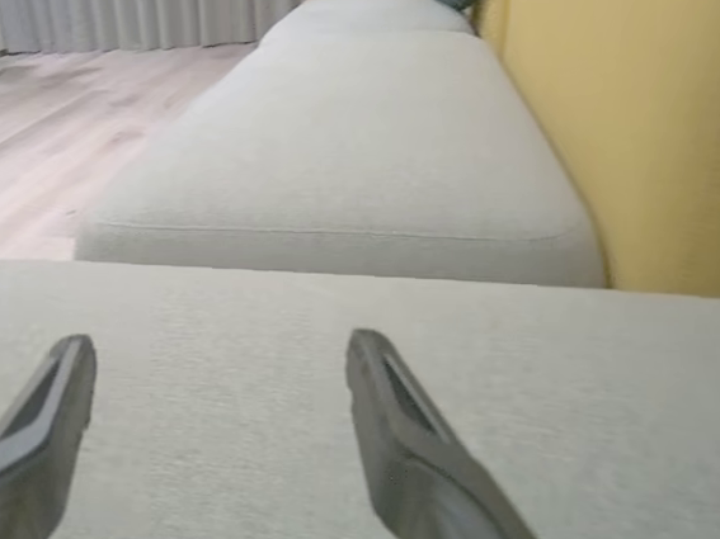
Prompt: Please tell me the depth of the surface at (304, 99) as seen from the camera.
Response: Roughly 963 mm

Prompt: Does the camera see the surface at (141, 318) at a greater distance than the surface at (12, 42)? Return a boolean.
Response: False

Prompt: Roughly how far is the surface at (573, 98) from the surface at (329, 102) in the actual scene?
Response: Roughly 317 mm

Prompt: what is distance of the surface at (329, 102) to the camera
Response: Roughly 947 mm

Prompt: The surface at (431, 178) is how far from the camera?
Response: Roughly 704 mm

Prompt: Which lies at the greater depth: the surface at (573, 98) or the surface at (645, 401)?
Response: The surface at (573, 98)

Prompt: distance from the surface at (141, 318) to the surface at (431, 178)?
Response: Roughly 393 mm

